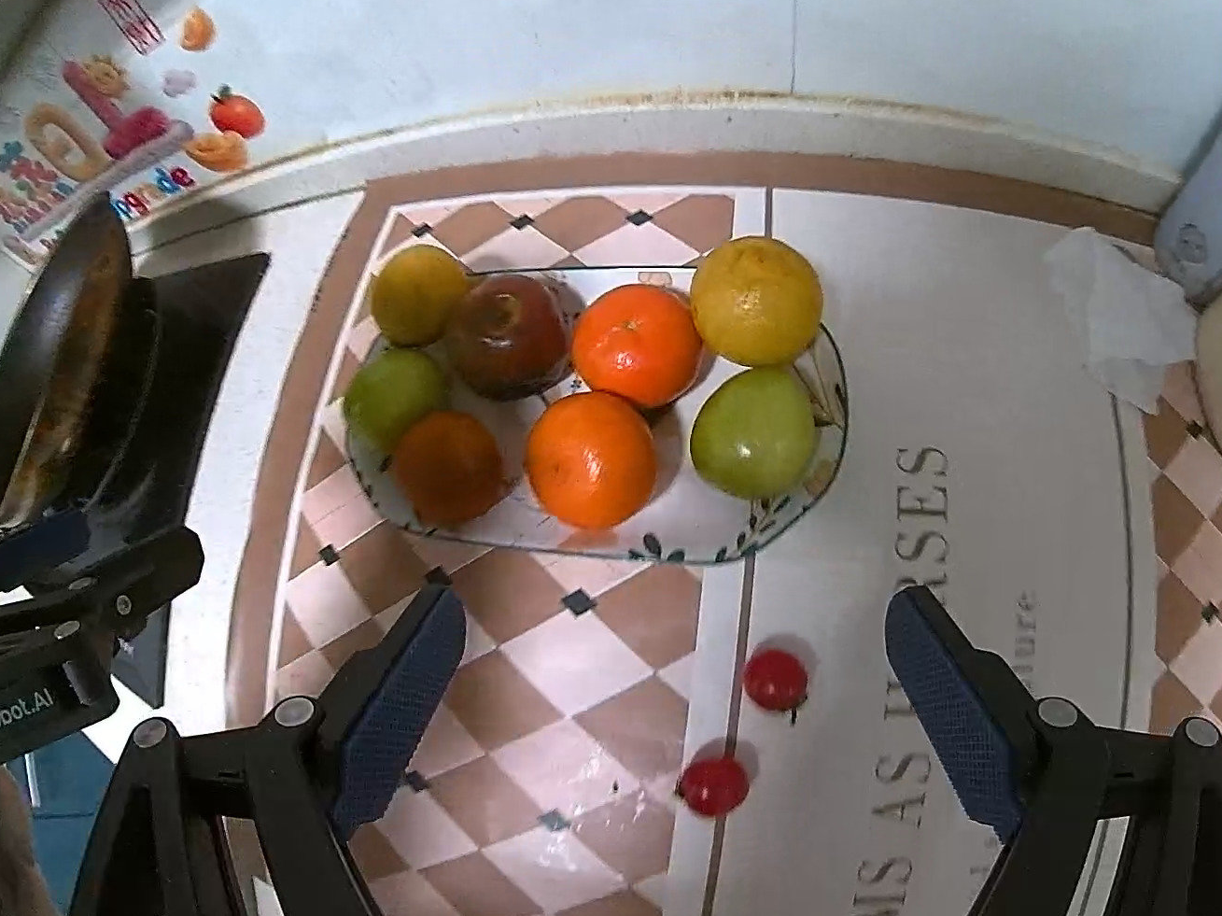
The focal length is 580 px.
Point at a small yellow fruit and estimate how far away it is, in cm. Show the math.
Position in the image: (757, 298)
Opposite edges: (692, 308), (822, 294)
Apparent size = √((822 - 692)² + (308 - 294)²) = 131 px
Actual size ≈ 5.9 cm
Distance from the camera = focal length · actual size / apparent size = 580 · 5.9 / 131 = 26.1 cm
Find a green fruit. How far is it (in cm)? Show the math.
Position in the image: (751, 445)
Opposite edges: (740, 373), (763, 497)
Apparent size = √((763 - 740)² + (497 - 373)²) = 126 px
Actual size ≈ 5.5 cm
Distance from the camera = focal length · actual size / apparent size = 580 · 5.5 / 126 = 25.3 cm
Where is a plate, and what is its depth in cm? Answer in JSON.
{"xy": [689, 522], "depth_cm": 27.3}
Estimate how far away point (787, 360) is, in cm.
26.0
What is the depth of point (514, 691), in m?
0.266
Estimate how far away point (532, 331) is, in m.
0.271
